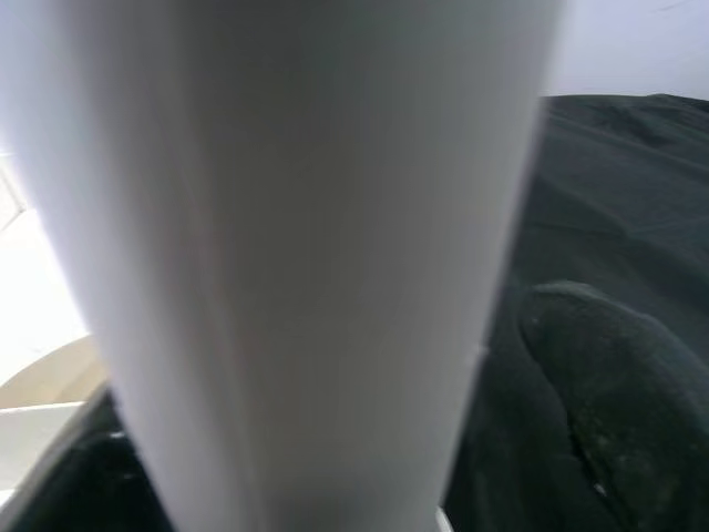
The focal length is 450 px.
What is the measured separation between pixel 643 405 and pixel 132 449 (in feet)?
0.23

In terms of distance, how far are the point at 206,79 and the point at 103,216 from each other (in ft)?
0.10

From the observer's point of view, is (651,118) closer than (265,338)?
No

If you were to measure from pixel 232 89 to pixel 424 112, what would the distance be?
0.03 metres

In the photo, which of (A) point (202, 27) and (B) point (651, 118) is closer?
(A) point (202, 27)

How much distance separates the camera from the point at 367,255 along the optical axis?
0.06 meters

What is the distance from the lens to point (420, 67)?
63 mm

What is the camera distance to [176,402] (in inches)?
2.39

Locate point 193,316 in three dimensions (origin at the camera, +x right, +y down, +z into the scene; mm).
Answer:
(-20, 7, 57)

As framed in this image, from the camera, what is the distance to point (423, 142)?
70 millimetres

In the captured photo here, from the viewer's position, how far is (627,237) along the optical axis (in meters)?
0.30

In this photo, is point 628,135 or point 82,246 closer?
point 82,246

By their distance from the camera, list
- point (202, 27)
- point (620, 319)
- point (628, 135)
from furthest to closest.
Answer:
point (628, 135) → point (620, 319) → point (202, 27)

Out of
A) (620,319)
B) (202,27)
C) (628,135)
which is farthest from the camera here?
(628,135)

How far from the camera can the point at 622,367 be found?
2.58 inches

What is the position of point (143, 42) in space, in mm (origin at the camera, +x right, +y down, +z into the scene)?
(-23, -24, 48)

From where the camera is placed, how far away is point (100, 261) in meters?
0.07

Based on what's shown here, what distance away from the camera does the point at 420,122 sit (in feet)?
0.22

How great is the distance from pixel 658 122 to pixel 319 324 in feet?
1.67

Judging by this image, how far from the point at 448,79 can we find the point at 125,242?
0.06 meters

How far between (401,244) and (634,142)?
46.0cm

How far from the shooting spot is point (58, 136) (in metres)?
0.07

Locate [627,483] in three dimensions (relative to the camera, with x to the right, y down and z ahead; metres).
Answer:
(0.037, 0.030, 0.060)
